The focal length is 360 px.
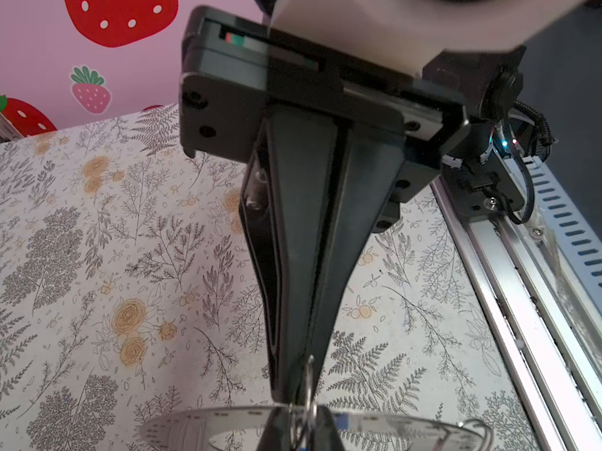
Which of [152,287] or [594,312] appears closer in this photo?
[594,312]

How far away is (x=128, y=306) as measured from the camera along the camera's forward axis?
0.412 metres

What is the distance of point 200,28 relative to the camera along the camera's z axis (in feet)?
0.355

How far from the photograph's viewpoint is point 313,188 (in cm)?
10.6

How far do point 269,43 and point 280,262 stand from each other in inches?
2.55

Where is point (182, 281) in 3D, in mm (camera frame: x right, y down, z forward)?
(-139, 61, 418)

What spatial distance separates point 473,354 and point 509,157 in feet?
0.791

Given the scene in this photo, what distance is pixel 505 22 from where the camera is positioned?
6.1 cm

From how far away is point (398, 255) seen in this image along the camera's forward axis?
389mm

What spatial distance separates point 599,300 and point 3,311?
0.648 m

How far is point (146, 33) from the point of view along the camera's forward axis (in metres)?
0.601

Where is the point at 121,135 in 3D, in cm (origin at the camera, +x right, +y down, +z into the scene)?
(-30.7, -14.4, 60.8)

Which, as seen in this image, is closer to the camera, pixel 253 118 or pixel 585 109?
pixel 253 118

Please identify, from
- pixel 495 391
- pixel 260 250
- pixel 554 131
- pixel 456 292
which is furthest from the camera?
pixel 554 131

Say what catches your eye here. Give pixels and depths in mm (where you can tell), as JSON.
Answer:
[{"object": "aluminium rail", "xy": [542, 304], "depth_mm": 334}, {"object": "keyring", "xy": [194, 430]}]

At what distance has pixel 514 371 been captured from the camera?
30.7cm

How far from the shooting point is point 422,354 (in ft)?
1.075

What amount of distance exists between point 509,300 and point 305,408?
31.2 cm
